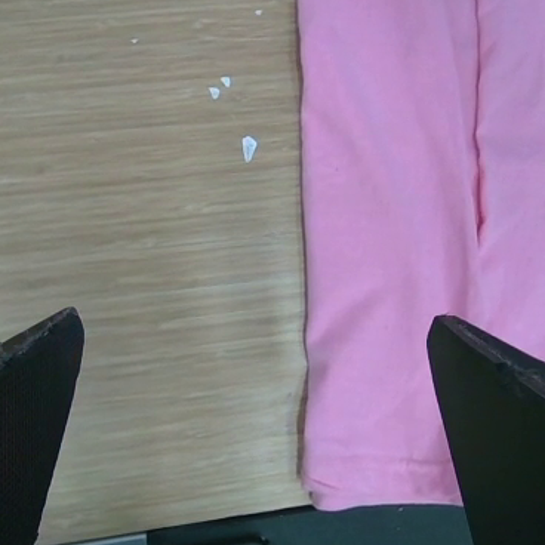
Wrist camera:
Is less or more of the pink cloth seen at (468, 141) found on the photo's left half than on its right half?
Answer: less
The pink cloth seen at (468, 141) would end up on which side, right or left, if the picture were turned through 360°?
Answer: right
